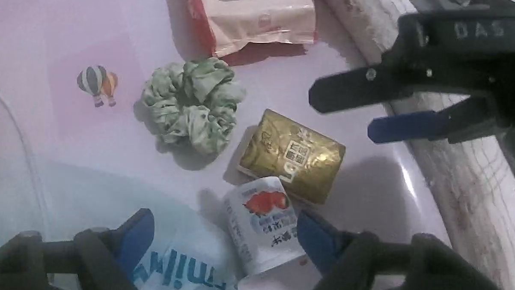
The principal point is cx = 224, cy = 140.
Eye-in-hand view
Where would the crinkled gold foil packet be in the camera's coordinate system (x right, y up, z backward)? Give x, y, z in centimeters.
Answer: (4.3, -0.8, -24.2)
Give the position of the green-and-white fabric scrunchie in the camera frame (x right, y up, z backward), in centimeters.
Answer: (-2.8, 3.1, -26.1)
